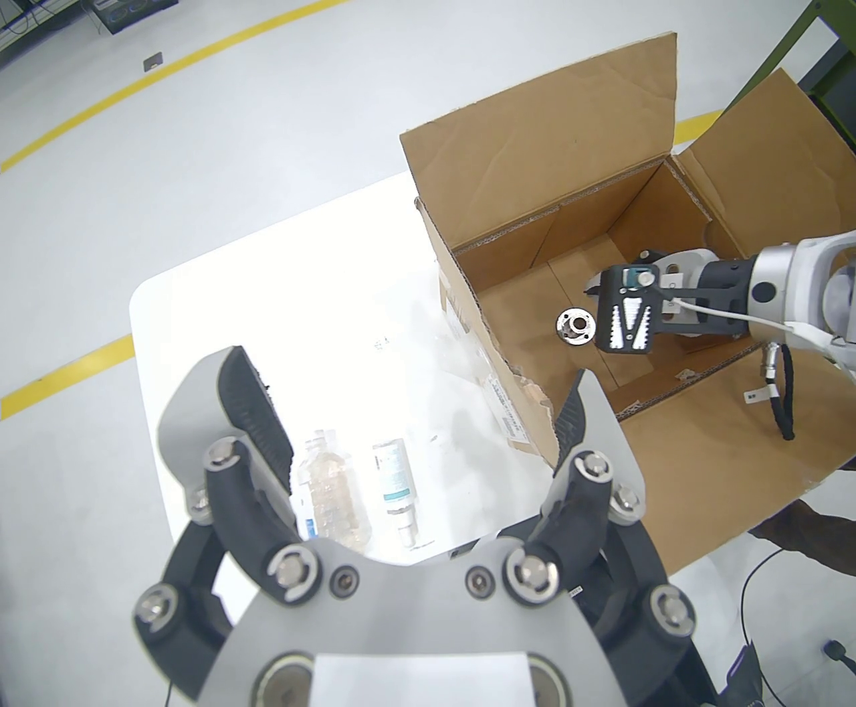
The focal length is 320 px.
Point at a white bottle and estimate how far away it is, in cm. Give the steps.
Pixel: (390, 455)
Edge pixels: (387, 441), (410, 548)
Span in the image = √((410 - 387)² + (548 - 441)²) = 109 px
Physical span ≈ 14.5 cm
Distance from the camera = focal length × physical span / span in the image = 320 × 14.5 / 109 = 42.6 cm
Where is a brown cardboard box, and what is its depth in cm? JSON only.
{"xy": [551, 180], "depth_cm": 33.8}
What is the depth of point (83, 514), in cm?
109.2
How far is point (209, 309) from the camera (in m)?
0.543
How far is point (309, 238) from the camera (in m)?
0.554
